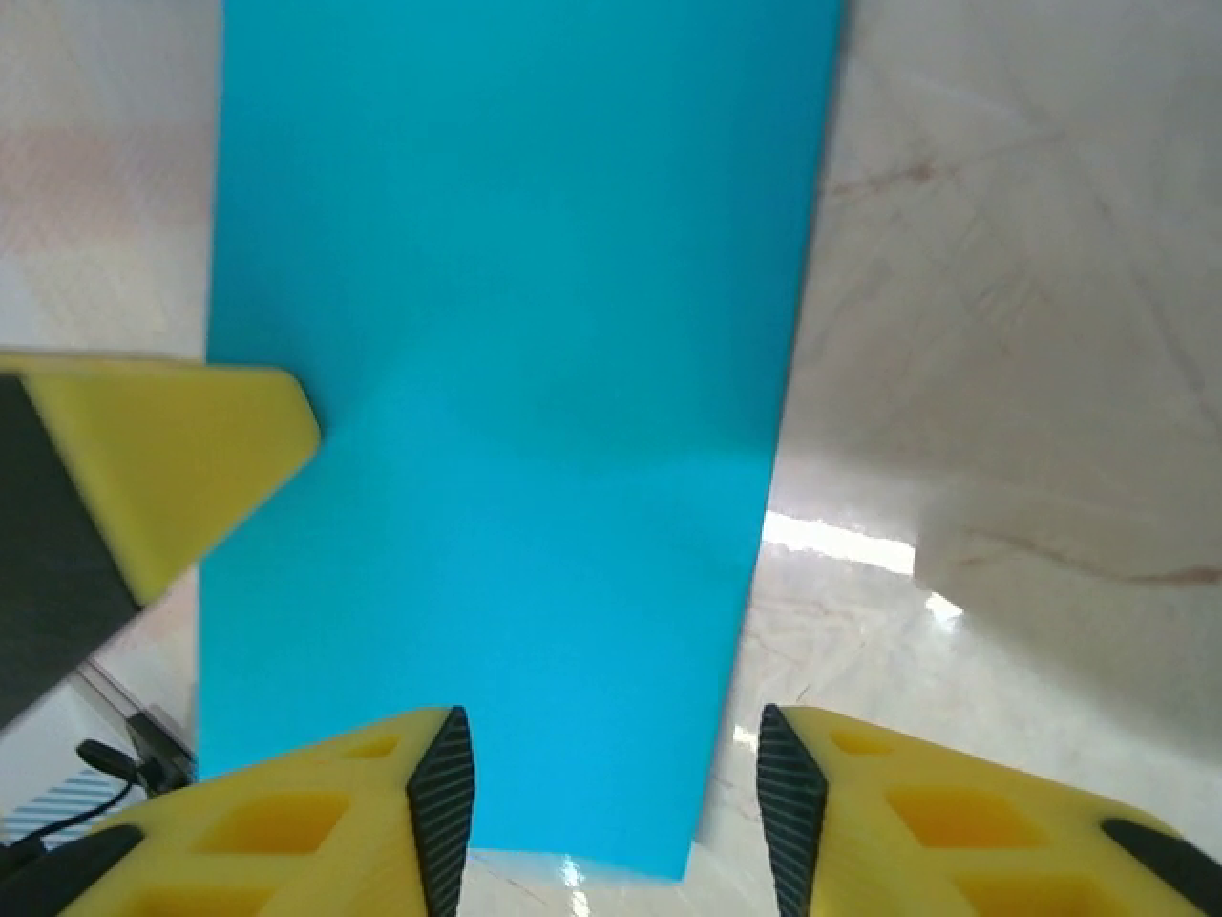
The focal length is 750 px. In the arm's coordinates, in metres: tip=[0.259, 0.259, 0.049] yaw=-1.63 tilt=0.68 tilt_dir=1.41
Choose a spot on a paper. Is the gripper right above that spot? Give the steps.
Paper: at (516, 381)
Going straight down, the gripper lands at: (766, 601)
Offset right in the picture ≈ -0.044 m
Offset up in the picture ≈ 0.031 m
Picture right, in the arm's axes = (cos(yaw), sin(yaw)) = (cos(-1.63), sin(-1.63)) = (-0.059, -0.998)
Picture up, in the arm's axes = (-sin(yaw), cos(yaw)) = (0.998, -0.059)
Move = offset right × picture right + offset up × picture up = -0.044 × (-0.059, -0.998) + 0.031 × (0.998, -0.059) = (0.034, 0.042) m
Target = tip + move = (0.259, 0.259) + (0.034, 0.042) = (0.293, 0.301) m
Distance to move = √(0.034² + 0.042²) = 0.054 m
Lined up (within 0.02 m)? 0.054 ≥ 0.02, so no
